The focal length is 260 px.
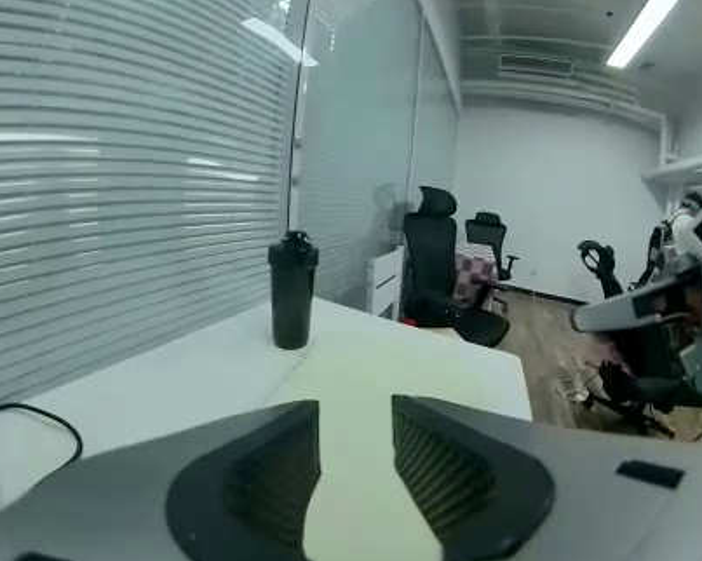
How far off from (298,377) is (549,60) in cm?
417.5

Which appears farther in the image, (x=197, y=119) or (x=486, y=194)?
(x=486, y=194)

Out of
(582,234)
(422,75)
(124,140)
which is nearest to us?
(124,140)

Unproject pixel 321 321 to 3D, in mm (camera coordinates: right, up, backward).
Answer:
(-68, -95, -600)

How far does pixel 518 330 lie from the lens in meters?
2.367

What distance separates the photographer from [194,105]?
385mm

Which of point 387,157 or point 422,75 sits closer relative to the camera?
point 387,157

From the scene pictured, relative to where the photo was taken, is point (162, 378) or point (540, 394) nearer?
point (162, 378)

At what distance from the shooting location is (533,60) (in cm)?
224.1

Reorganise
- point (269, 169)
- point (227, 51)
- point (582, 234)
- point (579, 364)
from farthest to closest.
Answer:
point (582, 234) > point (579, 364) > point (269, 169) > point (227, 51)

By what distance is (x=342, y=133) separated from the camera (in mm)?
822

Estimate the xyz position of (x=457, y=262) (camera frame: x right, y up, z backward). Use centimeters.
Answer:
(77.2, 12.9, -182.3)

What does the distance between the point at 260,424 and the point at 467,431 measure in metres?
0.071

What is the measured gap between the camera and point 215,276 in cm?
52.9

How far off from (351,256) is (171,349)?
0.780 meters

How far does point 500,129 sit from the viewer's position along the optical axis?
307.9 centimetres

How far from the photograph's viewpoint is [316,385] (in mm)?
393

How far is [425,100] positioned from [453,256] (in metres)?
1.173

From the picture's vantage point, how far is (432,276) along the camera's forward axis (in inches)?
62.26

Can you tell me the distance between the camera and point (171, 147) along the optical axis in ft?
1.232

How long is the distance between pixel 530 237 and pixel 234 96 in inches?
156.08

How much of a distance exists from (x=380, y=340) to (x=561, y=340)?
8.770 feet

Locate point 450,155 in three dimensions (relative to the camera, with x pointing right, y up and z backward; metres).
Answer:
(1.226, 1.529, -2.912)
